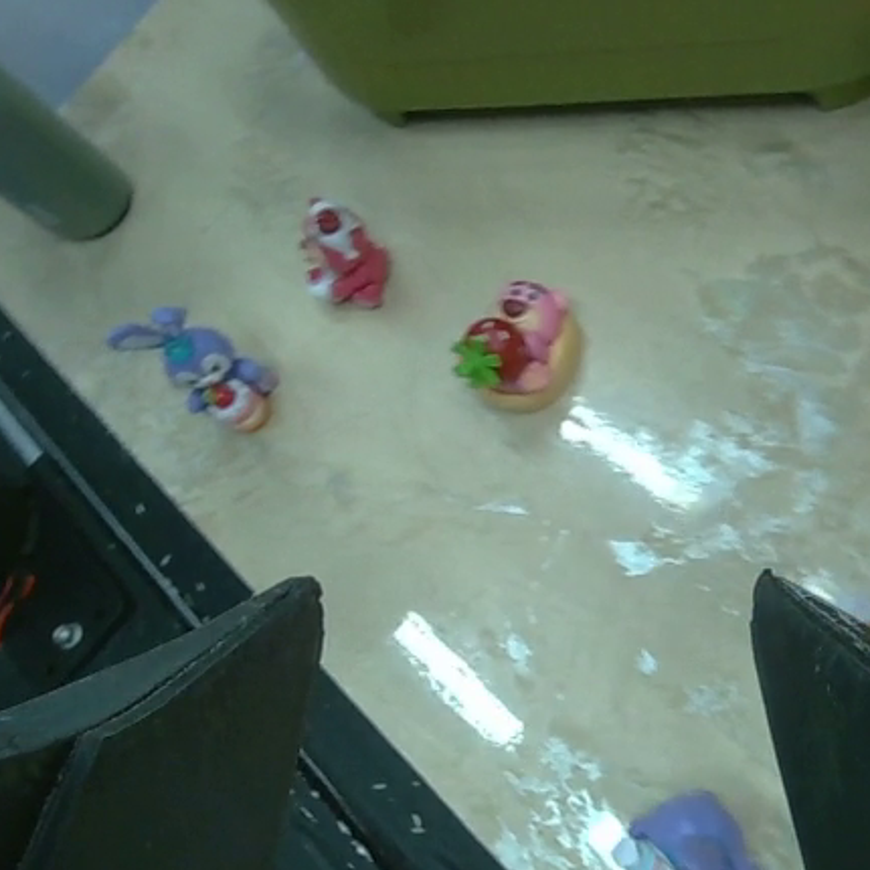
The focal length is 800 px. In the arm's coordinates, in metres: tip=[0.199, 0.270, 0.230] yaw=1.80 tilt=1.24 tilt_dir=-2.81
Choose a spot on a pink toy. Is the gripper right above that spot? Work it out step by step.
Pink toy: at (346, 262)
Going straight down, the gripper lands at: (675, 702)
Gap right in the image ≈ -0.151 m
Gap up in the image ≈ 0.221 m
Image right, in the arm's axes = (cos(yaw), sin(yaw)) = (cos(1.80), sin(1.80)) = (-0.227, 0.974)
Image up, in the arm's axes = (-sin(yaw), cos(yaw)) = (-0.974, -0.227)
Move = gap right · image right + gap up · image up = -0.151 · (-0.227, 0.974) + 0.221 · (-0.974, -0.227) = (-0.181, -0.197) m
Target = tip + move = (0.199, 0.270) + (-0.181, -0.197) = (0.018, 0.073) m
Length of the move = √((-0.181)² + (-0.197)²) = 0.268 m
Lined up (within 0.02 m)? 0.268 ≥ 0.02, so no
